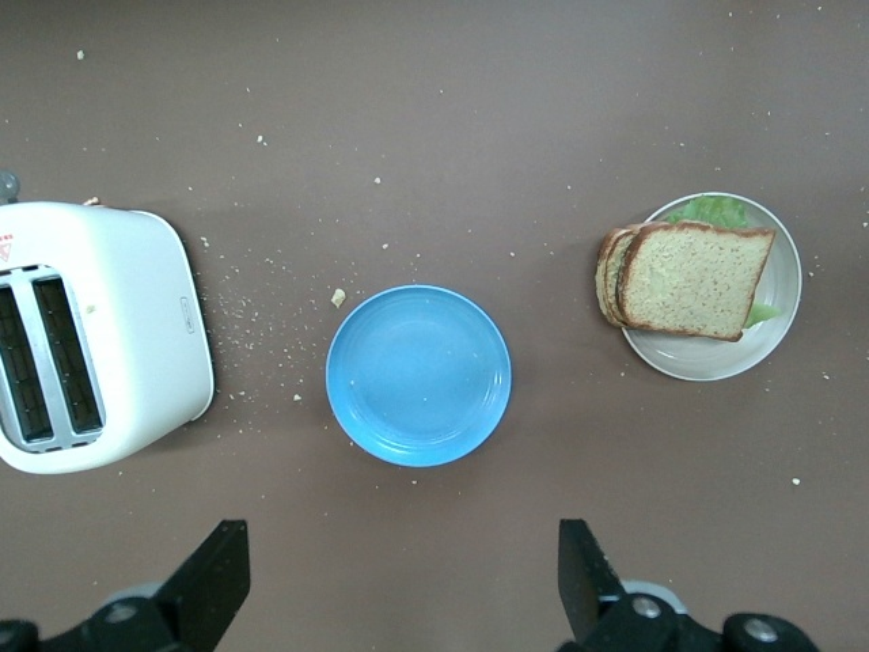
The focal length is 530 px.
- How far away along the pointing direction is the white toaster at (106, 370) from the gripper fingertips?
- approximately 25.4 cm
- How far the fingers are from the bread slice at (689, 275)?
- approximately 43.5 cm
- Is the gripper going to be short of the blue plate at (417, 366) even after moving 70 cm in the direction it points? Return a boolean.
- false
- What's the sideways correction so the jaws line up with the white toaster at (106, 370)?
- 25.6 cm to the left
